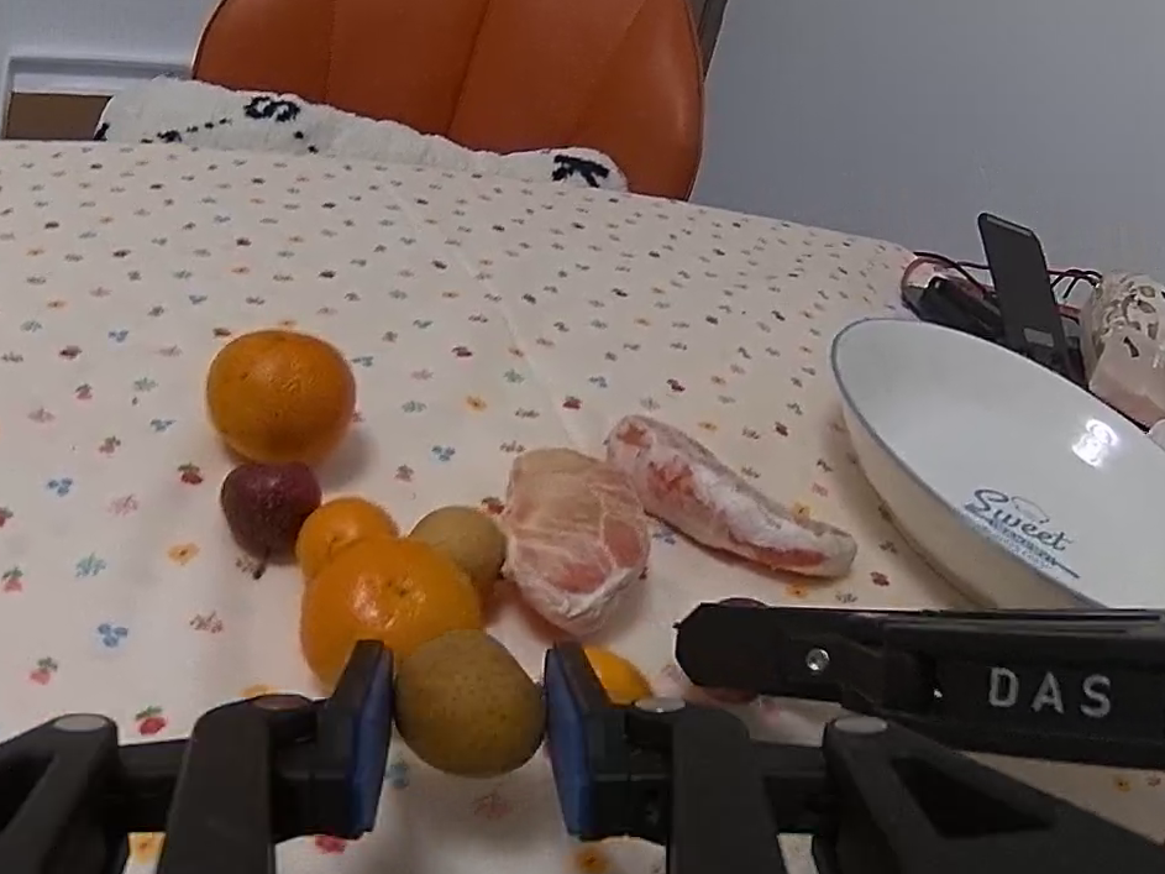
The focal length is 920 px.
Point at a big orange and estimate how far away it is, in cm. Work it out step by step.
Pixel: (397, 592)
Edges: (301, 634), (457, 567)
Size in the image = √((457 - 301)² + (634 - 567)²) = 170 px
True size ≈ 3.6 cm
Depth = focal length · true size / size in the image = 920 · 3.6 / 170 = 19.5 cm
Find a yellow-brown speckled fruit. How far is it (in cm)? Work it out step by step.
Pixel: (466, 704)
Edges: (422, 646), (511, 771)
Size in the image = √((511 - 422)² + (771 - 646)²) = 153 px
True size ≈ 2.5 cm
Depth = focal length · true size / size in the image = 920 · 2.5 / 153 = 15.0 cm
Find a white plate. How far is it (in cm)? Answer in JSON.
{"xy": [1022, 486], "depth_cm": 35.1}
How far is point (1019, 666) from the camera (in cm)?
11.5
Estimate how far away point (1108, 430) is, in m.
0.363
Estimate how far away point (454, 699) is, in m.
0.143
